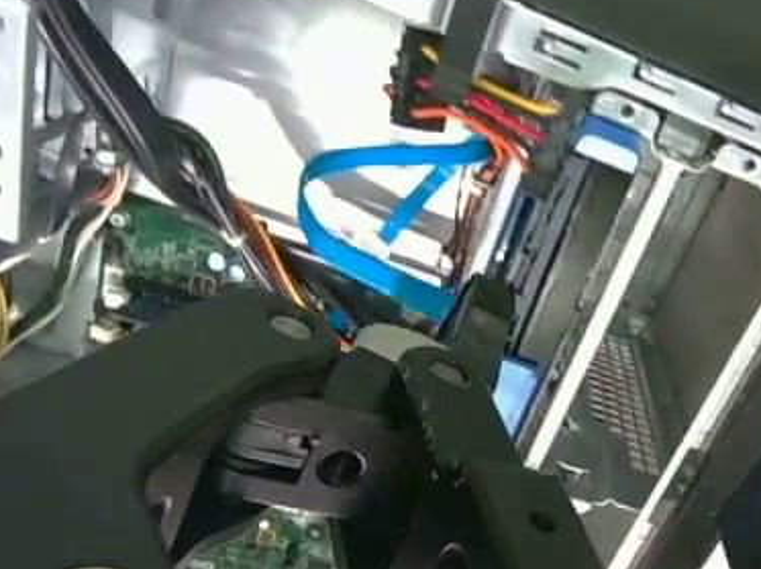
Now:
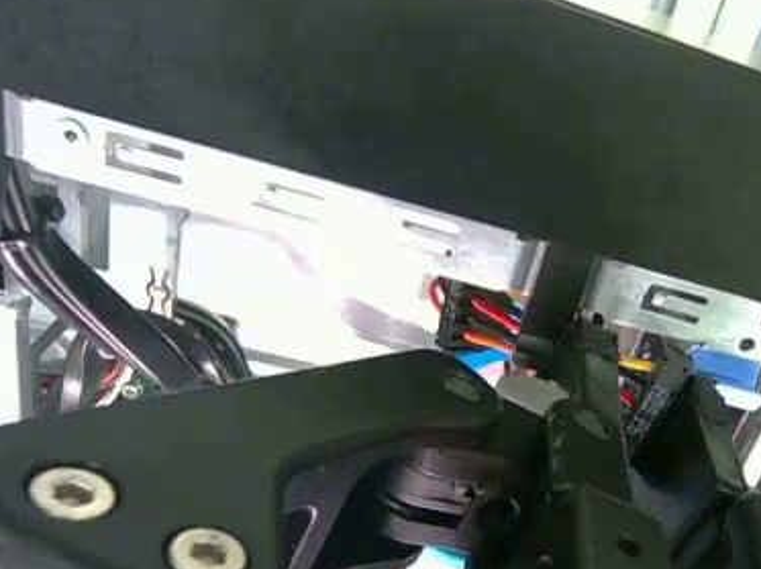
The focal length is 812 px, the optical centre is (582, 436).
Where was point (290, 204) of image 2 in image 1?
out of view
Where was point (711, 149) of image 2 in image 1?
out of view
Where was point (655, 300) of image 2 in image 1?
[545, 45]
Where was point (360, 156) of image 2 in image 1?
out of view
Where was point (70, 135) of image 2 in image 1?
out of view
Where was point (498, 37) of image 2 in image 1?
out of view
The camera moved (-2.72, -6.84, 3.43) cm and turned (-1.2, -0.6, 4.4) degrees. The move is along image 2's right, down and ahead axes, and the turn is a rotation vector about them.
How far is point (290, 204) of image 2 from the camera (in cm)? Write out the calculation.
Same point in image 1: out of view, so can't triangulate
Depth by eye ≈ 13.3 cm
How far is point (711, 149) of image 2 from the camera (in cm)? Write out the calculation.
Same point in image 1: out of view, so can't triangulate
Depth by eye ≈ 13.0 cm
